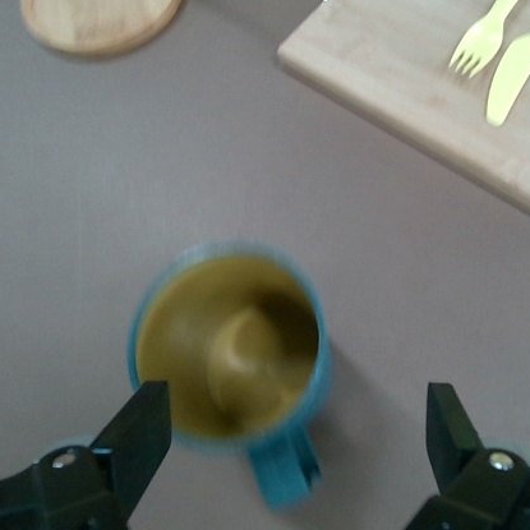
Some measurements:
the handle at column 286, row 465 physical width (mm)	29
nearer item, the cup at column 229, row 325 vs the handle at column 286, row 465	handle
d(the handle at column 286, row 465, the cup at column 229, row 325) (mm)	74
